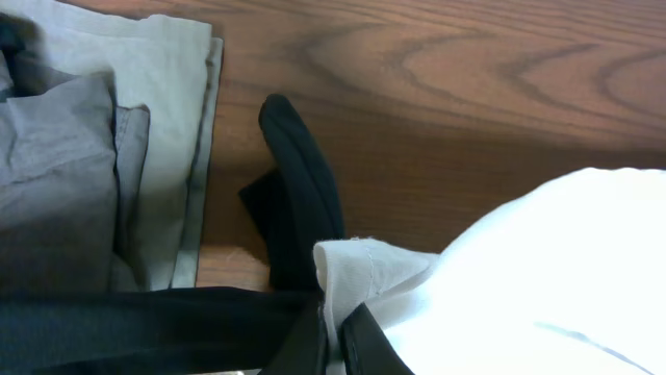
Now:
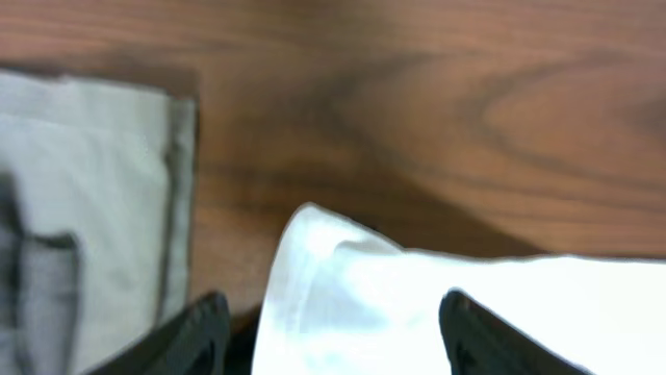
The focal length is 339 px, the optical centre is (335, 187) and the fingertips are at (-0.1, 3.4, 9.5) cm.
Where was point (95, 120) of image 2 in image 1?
[168, 38]
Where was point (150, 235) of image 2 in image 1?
[194, 108]
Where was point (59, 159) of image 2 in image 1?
[142, 62]
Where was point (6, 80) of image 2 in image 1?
[111, 17]
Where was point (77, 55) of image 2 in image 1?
[147, 10]
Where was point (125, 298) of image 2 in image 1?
[175, 144]
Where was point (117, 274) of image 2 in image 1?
[170, 130]
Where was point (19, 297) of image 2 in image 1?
[115, 136]
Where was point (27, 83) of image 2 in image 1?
[123, 20]
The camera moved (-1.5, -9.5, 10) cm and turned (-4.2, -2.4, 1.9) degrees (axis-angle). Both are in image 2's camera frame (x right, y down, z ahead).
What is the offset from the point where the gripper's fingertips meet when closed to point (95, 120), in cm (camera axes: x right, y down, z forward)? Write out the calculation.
Match in image 1: (168, 38)
Lens distortion: small
Corrected for the turn = (168, 38) rotated by (4.2, 2.4, -1.9) degrees = (175, 16)
Disparity in y = 16 - 120 = -104 px
Pixels from centre = 16 - 187 = -171 px
Depth = (focal length × move down - pixels from centre × move ahead) / disparity = (339 × (-9.5) - (-171) × 10) / (-104) = (-3220.5 - (-1710)) / (-104) = -1510.5 / (-104) = 14.5 cm
Right of the camera = (x - centre x) × depth / focal length = (95 - 335) × 14.5 / 339 = -10.3 cm
Down from the camera = (y - centre y) × depth / focal length = (120 - 187) × 14.5 / 339 = -2.9 cm
Offset = (right, down, depth) - fingertips = (-10.3, -2.9, 14.5) - (-0.1, 3.4, 9.5) = (-10.2, -6.3, 5.0) cm
Between the fingers? no
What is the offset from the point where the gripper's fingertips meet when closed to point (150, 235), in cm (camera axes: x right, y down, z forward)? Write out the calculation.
Match in image 1: (194, 108)
Lens distortion: small
Corrected for the turn = (194, 108) rotated by (4.2, 2.4, -1.9) degrees = (205, 87)
Disparity in y = 87 - 235 = -148 px
Pixels from centre = 87 - 187 = -100 px
Depth = (focal length × move down - pixels from centre × move ahead) / disparity = (339 × (-9.5) - (-100) × 10) / (-148) = (-3220.5 - (-1000)) / (-148) = -2220.5 / (-148) = 15.0 cm
Right of the camera = (x - centre x) × depth / focal length = (150 - 335) × 15.0 / 339 = -8.2 cm
Down from the camera = (y - centre y) × depth / focal length = (235 - 187) × 15.0 / 339 = 2.1 cm
Offset = (right, down, depth) - fingertips = (-8.2, 2.1, 15.0) - (-0.1, 3.4, 9.5) = (-8.1, -1.3, 5.5) cm
Between the fingers? no
